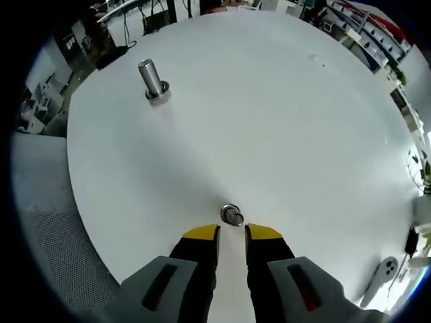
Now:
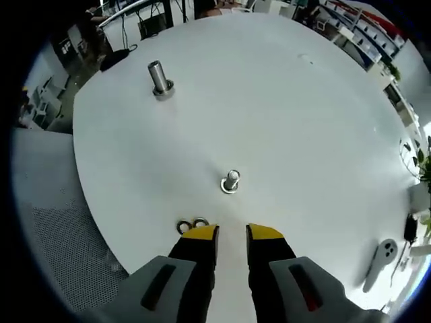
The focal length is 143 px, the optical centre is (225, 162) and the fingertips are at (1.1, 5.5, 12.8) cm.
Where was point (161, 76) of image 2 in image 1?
[155, 77]
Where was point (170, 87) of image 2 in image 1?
[165, 90]
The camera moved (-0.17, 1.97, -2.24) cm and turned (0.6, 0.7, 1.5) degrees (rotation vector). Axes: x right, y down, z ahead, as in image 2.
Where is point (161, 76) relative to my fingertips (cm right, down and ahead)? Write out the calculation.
In image 1: (155, 77)
Lens distortion: too large to triangulate
Depth by eye ≈ 16.2 cm
Right of the camera ≈ -9.1 cm
Down from the camera ≈ -12.3 cm
Offset = (right, down, depth) - fingertips = (-9.1, -12.3, 16.2) - (1.1, 5.5, 12.8) = (-10.2, -17.8, 3.4) cm
Would the fingertips close on that exact spot? no
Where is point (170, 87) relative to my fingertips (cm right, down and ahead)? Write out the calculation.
In image 1: (165, 90)
Lens distortion: too large to triangulate
Depth by eye ≈ 18.7 cm
Right of the camera ≈ -8.6 cm
Down from the camera ≈ -11.5 cm
Offset = (right, down, depth) - fingertips = (-8.6, -11.5, 18.7) - (1.1, 5.5, 12.8) = (-9.7, -17.0, 5.9) cm
Would the fingertips close on that exact spot? no
